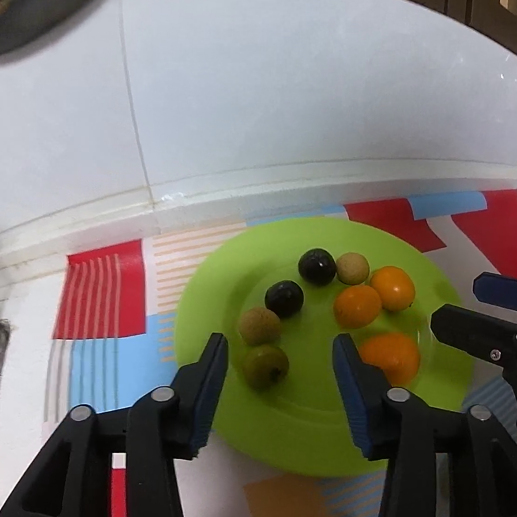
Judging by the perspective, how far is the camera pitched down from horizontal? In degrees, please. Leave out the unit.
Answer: 44
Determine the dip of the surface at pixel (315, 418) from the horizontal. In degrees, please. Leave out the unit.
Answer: 23
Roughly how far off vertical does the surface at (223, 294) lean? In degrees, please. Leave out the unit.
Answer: 73
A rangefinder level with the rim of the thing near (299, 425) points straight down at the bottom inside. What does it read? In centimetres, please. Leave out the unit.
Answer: 1.6
